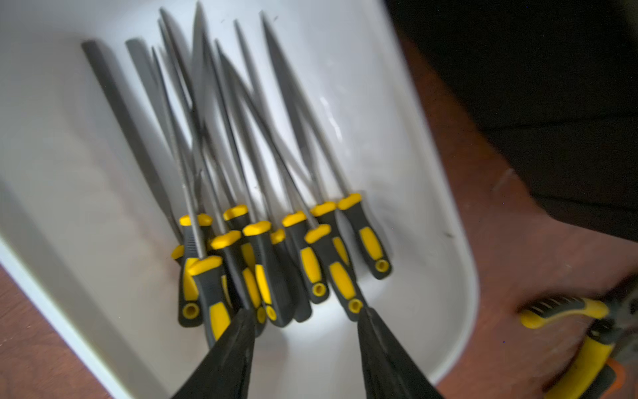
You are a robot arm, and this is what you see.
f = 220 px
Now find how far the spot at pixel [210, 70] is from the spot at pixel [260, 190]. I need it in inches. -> 2.8 inches
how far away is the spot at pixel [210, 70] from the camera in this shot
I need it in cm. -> 13.1 centimetres
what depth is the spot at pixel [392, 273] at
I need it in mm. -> 170 millimetres
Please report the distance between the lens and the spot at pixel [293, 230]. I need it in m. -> 0.145 metres
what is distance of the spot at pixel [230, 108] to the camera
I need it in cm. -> 13.6 centimetres
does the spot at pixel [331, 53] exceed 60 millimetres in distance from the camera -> yes
